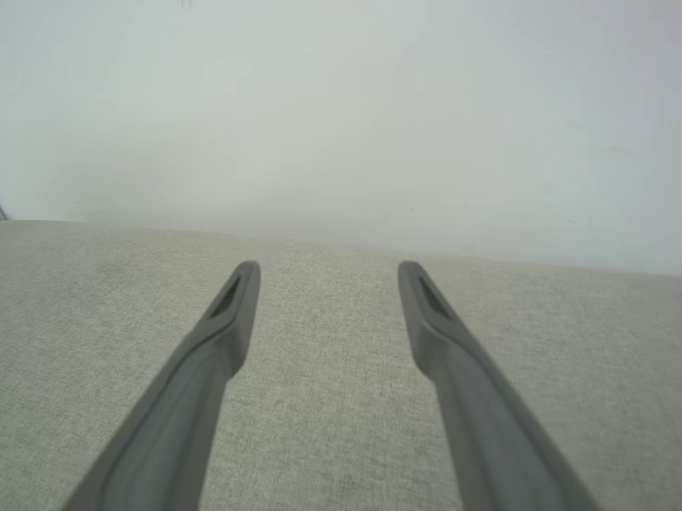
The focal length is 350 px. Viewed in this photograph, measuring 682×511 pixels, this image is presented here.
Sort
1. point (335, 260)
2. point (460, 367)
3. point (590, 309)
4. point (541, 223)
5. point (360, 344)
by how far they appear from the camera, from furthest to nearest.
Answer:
1. point (541, 223)
2. point (335, 260)
3. point (590, 309)
4. point (360, 344)
5. point (460, 367)

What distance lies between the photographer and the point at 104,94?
1.776 ft

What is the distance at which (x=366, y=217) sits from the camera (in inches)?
21.57

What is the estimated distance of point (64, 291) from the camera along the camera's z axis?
305mm

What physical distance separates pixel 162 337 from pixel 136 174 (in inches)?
19.01

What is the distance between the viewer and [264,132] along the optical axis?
51.2 cm

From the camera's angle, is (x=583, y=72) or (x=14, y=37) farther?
(x=14, y=37)

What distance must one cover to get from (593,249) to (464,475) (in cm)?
54.4

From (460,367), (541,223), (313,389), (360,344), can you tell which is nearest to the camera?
(460,367)

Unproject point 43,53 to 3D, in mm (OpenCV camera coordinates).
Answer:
(-495, -337, 526)

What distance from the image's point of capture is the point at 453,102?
436mm

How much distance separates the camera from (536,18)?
1.231 ft

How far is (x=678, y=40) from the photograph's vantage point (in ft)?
1.167

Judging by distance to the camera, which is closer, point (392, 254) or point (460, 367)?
point (460, 367)

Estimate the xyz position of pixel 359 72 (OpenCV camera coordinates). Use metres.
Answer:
(0.024, -0.236, 0.441)

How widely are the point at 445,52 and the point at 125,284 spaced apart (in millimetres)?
434

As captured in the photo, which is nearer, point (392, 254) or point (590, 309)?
point (590, 309)

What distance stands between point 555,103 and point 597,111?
0.048 meters

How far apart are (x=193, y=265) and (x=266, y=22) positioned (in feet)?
1.082

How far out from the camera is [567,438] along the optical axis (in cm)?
18.8

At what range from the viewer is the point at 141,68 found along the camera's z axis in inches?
19.80

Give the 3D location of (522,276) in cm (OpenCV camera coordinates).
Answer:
(16.7, 1.9, 32.6)

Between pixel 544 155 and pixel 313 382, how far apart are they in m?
0.412
